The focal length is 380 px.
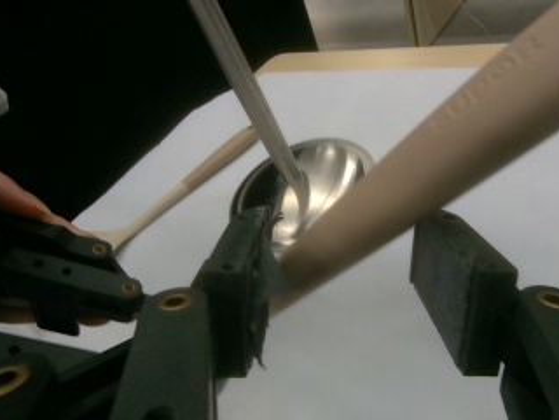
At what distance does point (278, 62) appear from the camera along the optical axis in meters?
0.634

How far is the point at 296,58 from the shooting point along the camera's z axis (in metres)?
0.622

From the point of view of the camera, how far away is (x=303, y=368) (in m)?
0.244

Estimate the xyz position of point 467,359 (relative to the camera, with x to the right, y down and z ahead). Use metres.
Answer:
(0.038, 0.030, 0.073)

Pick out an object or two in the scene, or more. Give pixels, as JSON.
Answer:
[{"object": "spatula handle", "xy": [483, 114]}]

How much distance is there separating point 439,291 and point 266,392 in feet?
0.636

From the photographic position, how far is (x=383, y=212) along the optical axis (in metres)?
0.083

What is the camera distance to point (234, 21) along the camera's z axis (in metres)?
1.210

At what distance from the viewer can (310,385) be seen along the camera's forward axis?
9.23 inches

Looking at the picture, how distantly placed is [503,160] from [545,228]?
20.1 centimetres

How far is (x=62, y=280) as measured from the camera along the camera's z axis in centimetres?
15.0

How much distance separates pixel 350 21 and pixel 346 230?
8.018 ft

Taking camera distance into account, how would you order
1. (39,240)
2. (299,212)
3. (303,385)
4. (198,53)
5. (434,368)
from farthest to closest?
1. (198,53)
2. (299,212)
3. (303,385)
4. (434,368)
5. (39,240)

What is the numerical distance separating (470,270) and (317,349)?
0.198 m

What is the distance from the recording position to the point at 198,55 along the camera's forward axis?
1.043 meters

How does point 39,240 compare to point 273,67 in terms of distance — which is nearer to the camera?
point 39,240

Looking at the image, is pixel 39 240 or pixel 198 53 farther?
pixel 198 53

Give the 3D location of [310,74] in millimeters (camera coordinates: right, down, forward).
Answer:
(43, -188, 526)
